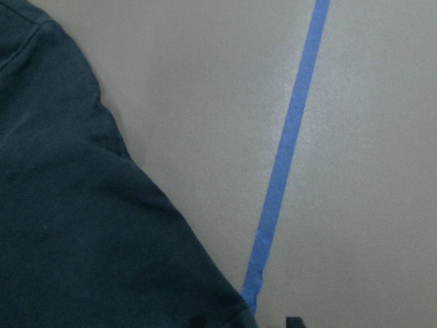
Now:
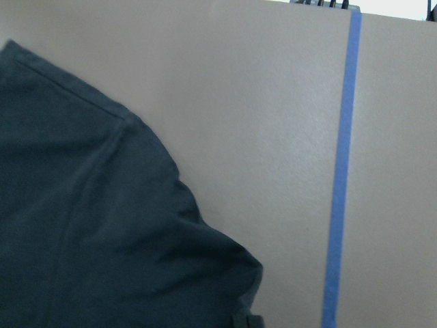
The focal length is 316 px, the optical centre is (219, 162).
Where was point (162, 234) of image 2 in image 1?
[68, 161]
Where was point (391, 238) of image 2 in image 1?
[343, 188]
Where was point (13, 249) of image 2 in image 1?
out of view
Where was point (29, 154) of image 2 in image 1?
out of view
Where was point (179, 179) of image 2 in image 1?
[100, 100]
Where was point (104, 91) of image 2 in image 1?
out of view
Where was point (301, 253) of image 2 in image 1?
[234, 196]
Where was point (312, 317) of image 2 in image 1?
[236, 271]
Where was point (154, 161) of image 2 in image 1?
[72, 78]
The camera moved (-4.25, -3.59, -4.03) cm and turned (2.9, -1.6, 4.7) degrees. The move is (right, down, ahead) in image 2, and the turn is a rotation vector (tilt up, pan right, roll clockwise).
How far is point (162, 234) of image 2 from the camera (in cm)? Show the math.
Same point in image 1: (68, 161)
Lens distortion: small
Without the rotation = (68, 161) rotated by (-2.9, 1.6, -4.7) degrees = (79, 189)
Shift in x = 79 - 162 = -83 px
Pixels from centre = 79 - 219 = -140 px
Depth = (focal length · move right - pixels from centre · move ahead) / shift = (316 · (-4.25) - (-140) · (-4.03)) / (-83) = (-1343 - 564.2) / (-83) = -1907.2 / (-83) = 23.0 cm
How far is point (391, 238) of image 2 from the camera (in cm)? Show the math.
Same point in image 1: (343, 188)
Lens distortion: small
Without the rotation = (343, 188) rotated by (-2.9, 1.6, -4.7) degrees = (356, 194)
Shift in y = 194 - 238 = -44 px
Pixels from centre = 194 - 162 = 32 px
Depth = (focal length · move down - pixels from centre · move ahead) / shift = (316 · (-3.59) - 32 · (-4.03)) / (-44) = (-1134.44 - (-128.96)) / (-44) = -1005.48 / (-44) = 22.9 cm
